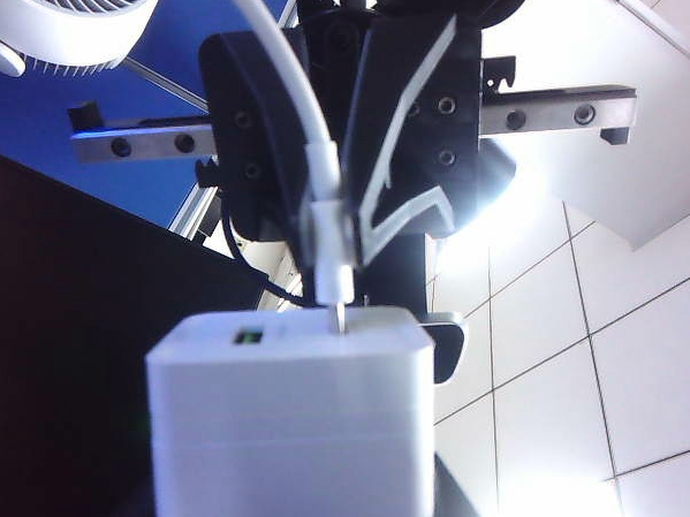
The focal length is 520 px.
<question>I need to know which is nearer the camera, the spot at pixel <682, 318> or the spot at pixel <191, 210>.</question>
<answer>the spot at pixel <191, 210></answer>
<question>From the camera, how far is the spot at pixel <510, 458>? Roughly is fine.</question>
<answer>239 centimetres</answer>
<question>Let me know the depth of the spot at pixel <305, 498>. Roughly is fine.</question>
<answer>8 centimetres</answer>
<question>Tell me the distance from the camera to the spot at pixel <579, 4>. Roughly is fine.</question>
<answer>226 centimetres</answer>
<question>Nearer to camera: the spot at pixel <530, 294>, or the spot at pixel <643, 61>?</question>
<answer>the spot at pixel <643, 61></answer>
